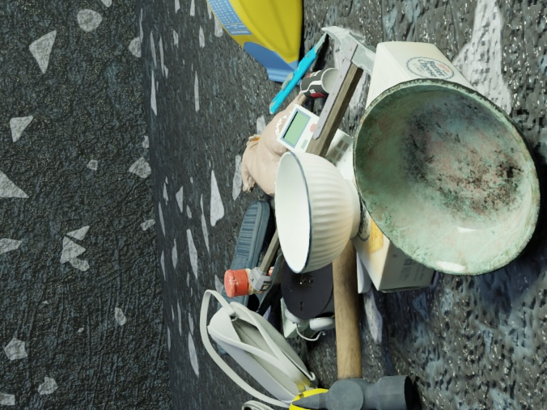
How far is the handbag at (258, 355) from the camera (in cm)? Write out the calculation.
Opposite edges: (204, 291), (304, 391)
Actual size ≈ 19.8 cm
Size in pixels = √((304 − 204)² + (391 − 291)²) = 141 px
Focal length ≈ 740 px
Depth = focal length × actual size / size in pixels = 740 × 19.8 / 141 = 103.9 cm
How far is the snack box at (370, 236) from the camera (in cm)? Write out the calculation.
Opposite edges: (424, 42), (401, 290)
Actual size ≈ 22.8 cm
Size in pixels = √((424 − 401)² + (290 − 42)²) = 249 px
Depth = focal length × actual size / size in pixels = 740 × 22.8 / 249 = 67.8 cm
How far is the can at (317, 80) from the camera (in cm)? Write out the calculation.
Opposite edges: (300, 89), (339, 79)
Actual size ≈ 4.9 cm
Size in pixels = √((339 − 300)² + (89 − 79)²) = 40 px
Depth = focal length × actual size / size in pixels = 740 × 4.9 / 40 = 90.7 cm
